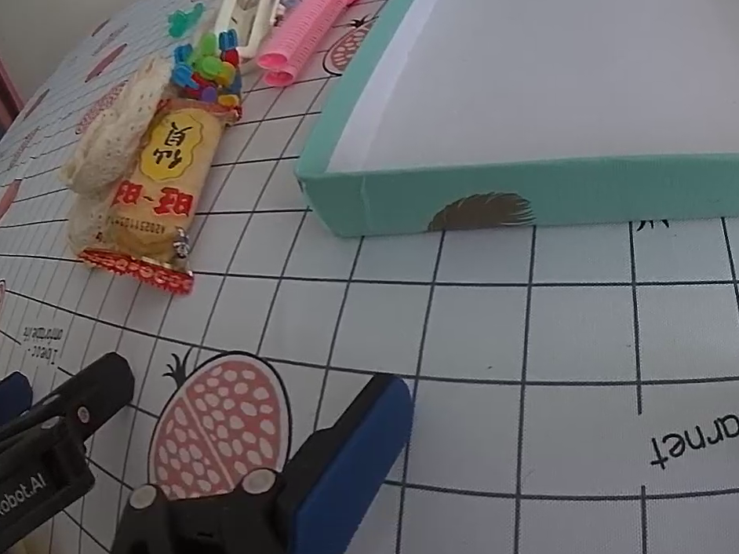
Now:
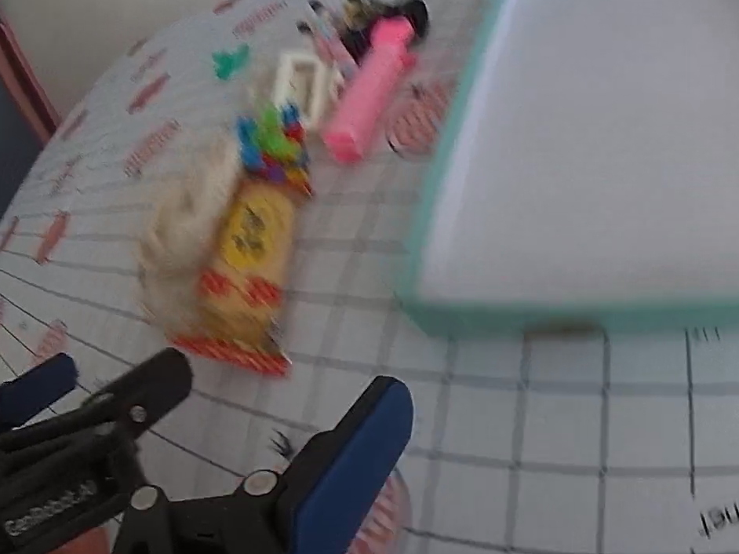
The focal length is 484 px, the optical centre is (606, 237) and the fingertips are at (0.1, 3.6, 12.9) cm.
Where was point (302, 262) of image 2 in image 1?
[223, 182]
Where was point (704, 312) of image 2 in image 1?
[647, 176]
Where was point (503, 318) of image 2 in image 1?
[410, 192]
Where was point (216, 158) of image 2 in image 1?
[147, 73]
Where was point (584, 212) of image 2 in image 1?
[517, 110]
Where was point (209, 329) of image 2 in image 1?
[117, 244]
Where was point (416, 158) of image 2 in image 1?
[347, 69]
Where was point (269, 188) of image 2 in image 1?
[198, 108]
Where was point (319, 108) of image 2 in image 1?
[258, 38]
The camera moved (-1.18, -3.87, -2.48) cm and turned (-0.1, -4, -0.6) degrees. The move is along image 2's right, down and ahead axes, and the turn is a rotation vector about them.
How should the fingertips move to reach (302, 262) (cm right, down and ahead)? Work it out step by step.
Match in image 1: (223, 182)
Lens distortion: too large to triangulate
Depth by eye ~ 19.9 cm
Right of the camera ~ -14.6 cm
Down from the camera ~ 1.2 cm
Offset = (right, down, depth) - fingertips = (-14.6, 1.2, 19.9) - (0.1, 3.6, 12.9) = (-14.7, -2.4, 7.0) cm
Between the fingers? no
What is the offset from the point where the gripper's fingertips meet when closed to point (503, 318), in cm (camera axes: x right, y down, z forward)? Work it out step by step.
Match in image 1: (410, 192)
Lens distortion: small
Corrected for the turn = (410, 192) rotated by (0.1, 4, 0.6) degrees = (449, 190)
Parallax in y = 190 - 318 = -128 px
Pixels from centre = 190 - 237 = -47 px
Depth = (focal length * move down - pixels from centre * move ahead) / parallax = (484 * (-3.87) - (-47) * (-2.48)) / (-128) = (-1873.08 - 116.56) / (-128) = -1989.64 / (-128) = 15.5 cm
Right of the camera = (x - centre x) * depth / focal length = (503 - 606) * 15.5 / 484 = -3.3 cm
Down from the camera = (y - centre y) * depth / focal length = (318 - 237) * 15.5 / 484 = 2.6 cm
Offset = (right, down, depth) - fingertips = (-3.3, 2.6, 15.5) - (0.1, 3.6, 12.9) = (-3.4, -1.0, 2.6) cm
Between the fingers? no
